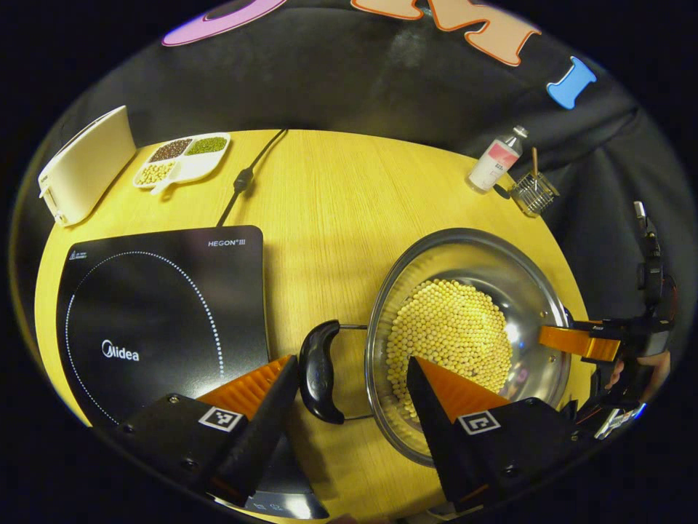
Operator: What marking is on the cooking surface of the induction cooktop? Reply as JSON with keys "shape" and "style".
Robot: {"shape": "circle", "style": "dotted white line"}
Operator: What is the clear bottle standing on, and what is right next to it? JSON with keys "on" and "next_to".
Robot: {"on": "wooden table", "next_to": "small wire basket"}
Operator: Quick one: depth of the steel pot located at (472, 255)?
Robot: 0.223 meters
Operator: Pick the nearer of the point at (466, 338) and the black induction cooktop located at (159, 306).
Robot: the black induction cooktop located at (159, 306)
Operator: Nearer to camera: the point at (502, 225), or the wooden table located at (326, 218)?
Robot: the wooden table located at (326, 218)
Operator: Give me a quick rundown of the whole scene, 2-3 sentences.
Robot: A light wood-grain table holds a black Midea induction cooktop on the left and a shiny metal pan of yellow beans on the right, with gripper jaws reaching in from the bottom. Toward the back are a white appliance, a divided white tray of beans, a clear bottle with a pink and white label and a small wire basket. Dark fabric hangs behind the table with big colorful letters on it.
Operator: Now find how far the steel pot located at (472, 255) is from the wooden table located at (326, 218).
Robot: 0.174 meters
